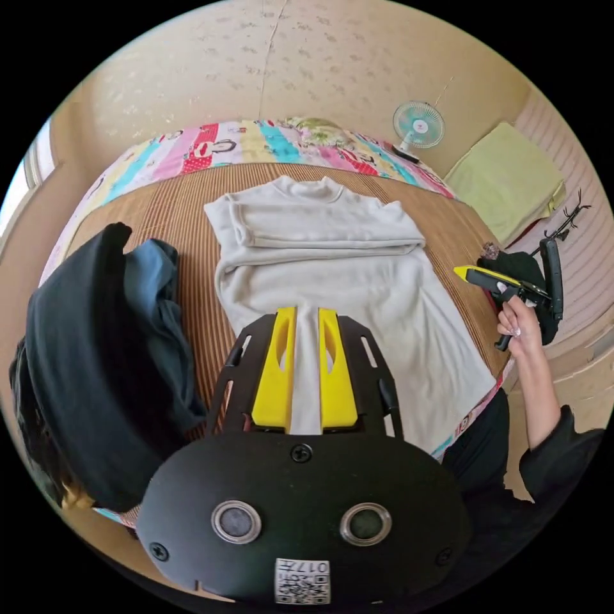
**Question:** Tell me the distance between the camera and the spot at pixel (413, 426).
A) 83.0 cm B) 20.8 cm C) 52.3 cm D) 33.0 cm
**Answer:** B) 20.8 cm

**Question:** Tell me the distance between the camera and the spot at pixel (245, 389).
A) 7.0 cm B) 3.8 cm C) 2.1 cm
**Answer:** A) 7.0 cm

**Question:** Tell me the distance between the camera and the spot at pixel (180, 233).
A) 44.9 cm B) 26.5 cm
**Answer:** B) 26.5 cm

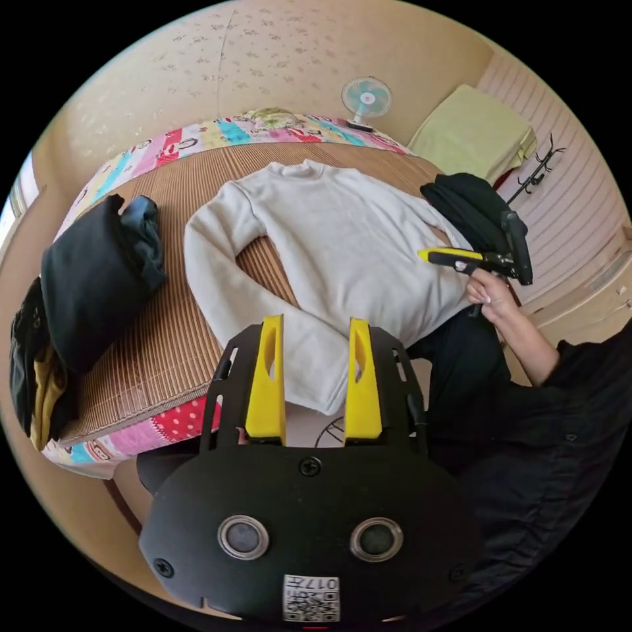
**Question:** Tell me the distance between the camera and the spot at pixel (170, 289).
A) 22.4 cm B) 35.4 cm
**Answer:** A) 22.4 cm

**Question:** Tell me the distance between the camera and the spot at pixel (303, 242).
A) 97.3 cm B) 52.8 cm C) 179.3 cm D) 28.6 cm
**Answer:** D) 28.6 cm

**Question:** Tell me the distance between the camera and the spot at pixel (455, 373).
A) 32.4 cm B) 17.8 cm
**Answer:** A) 32.4 cm

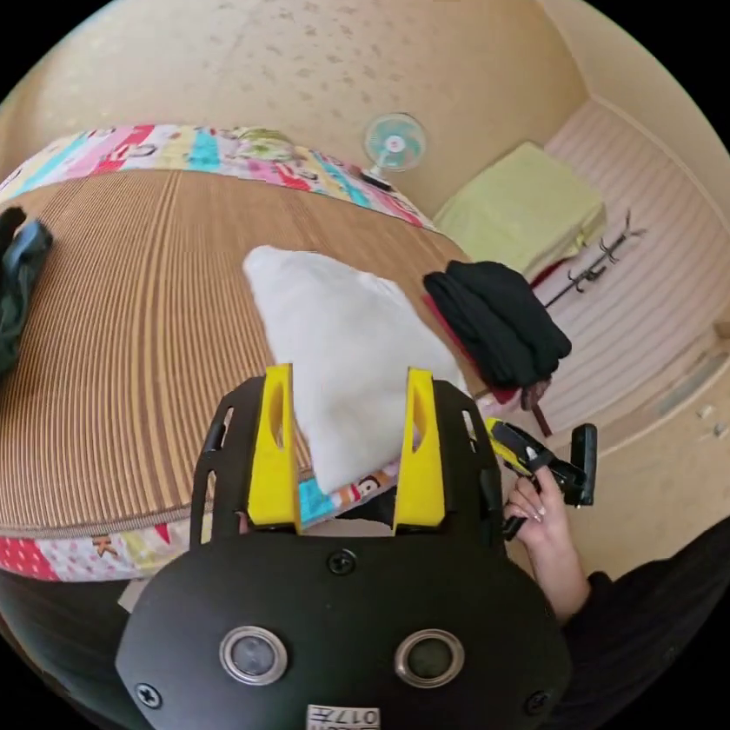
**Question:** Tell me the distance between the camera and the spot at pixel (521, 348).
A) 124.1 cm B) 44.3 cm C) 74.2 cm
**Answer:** B) 44.3 cm

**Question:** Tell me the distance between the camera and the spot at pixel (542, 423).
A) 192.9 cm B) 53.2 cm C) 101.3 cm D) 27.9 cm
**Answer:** A) 192.9 cm

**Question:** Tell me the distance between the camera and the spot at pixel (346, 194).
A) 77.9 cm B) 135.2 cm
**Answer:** A) 77.9 cm

